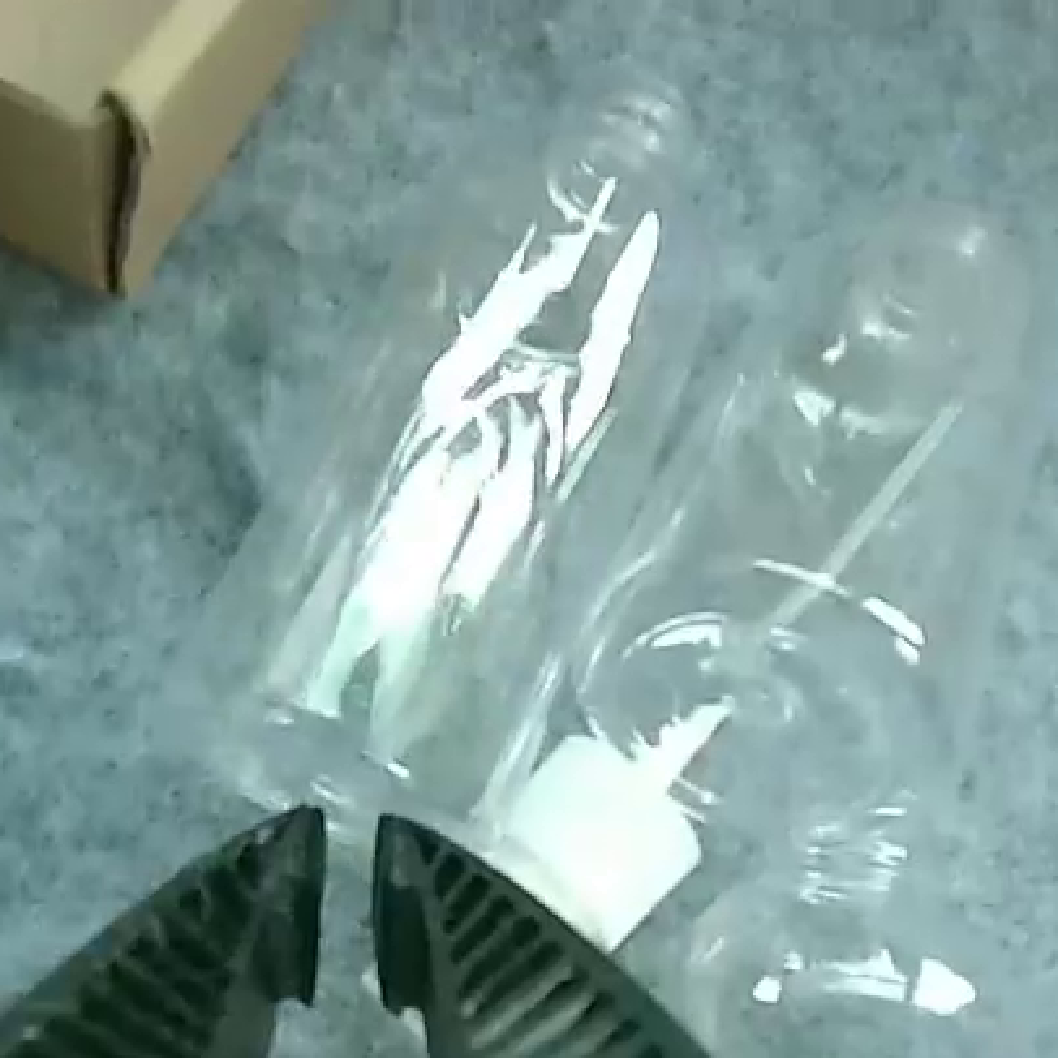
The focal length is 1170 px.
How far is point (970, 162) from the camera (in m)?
0.209
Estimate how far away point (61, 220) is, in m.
0.146
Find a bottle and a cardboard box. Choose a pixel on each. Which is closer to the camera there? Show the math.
Bottle: pixel (389, 613), depth ≈ 15.4 cm
Cardboard box: pixel (71, 123), depth ≈ 12.9 cm
Comparison: 12.9 < 15.4
Closer to the camera: cardboard box
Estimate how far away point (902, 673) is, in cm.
17.2
